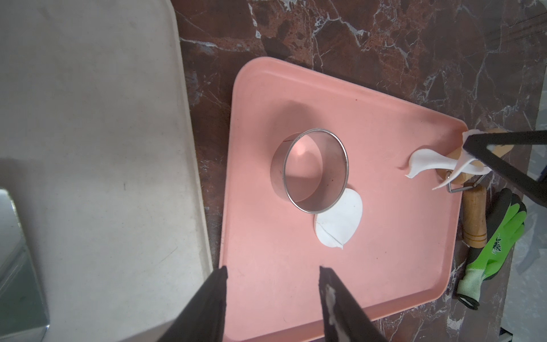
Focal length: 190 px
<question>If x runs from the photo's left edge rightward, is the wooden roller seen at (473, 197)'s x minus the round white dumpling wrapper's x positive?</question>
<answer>yes</answer>
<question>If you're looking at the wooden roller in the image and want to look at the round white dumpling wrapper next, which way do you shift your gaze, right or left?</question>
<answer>left</answer>
